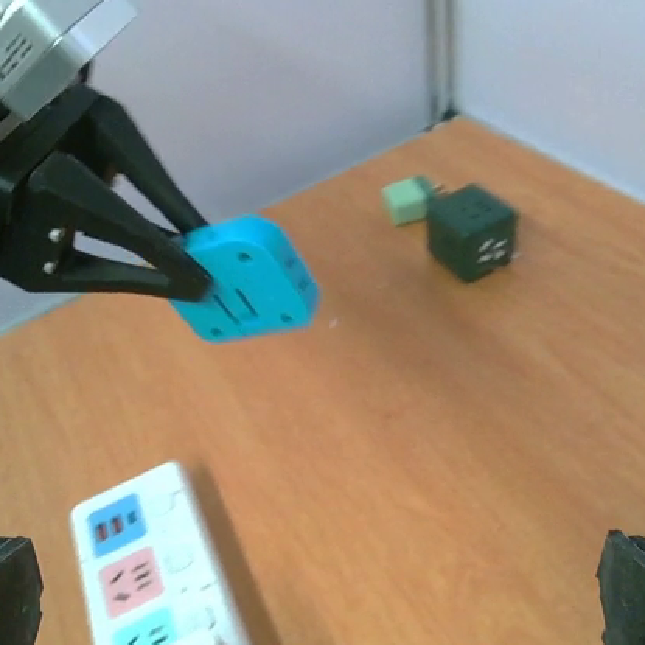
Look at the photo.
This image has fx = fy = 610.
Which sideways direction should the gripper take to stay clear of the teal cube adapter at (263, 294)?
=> right
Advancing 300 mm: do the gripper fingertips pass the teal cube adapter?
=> yes
